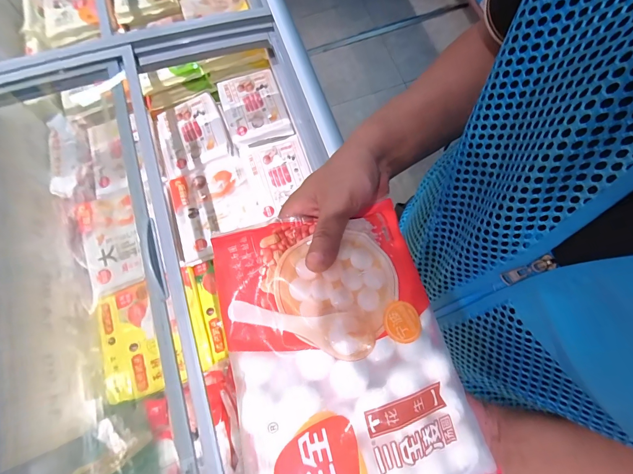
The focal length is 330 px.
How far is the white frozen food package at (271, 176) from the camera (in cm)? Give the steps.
Edges: (254, 144), (276, 217)
Physical size ≈ 21.2 cm
Size in pixels = √((276 − 254)² + (217 − 144)²) = 76 px
Distance from the camera = focal length × physical size ÷ size in pixels = 330 × 21.2 ÷ 76 = 92.1 cm
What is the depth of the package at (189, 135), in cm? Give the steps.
Edges: (159, 148), (224, 121)
Physical size ≈ 20.9 cm
Size in pixels = √((224 − 159)² + (148 − 121)²) = 70 px
Distance from the camera = focal length × physical size ÷ size in pixels = 330 × 20.9 ÷ 70 = 98.5 cm
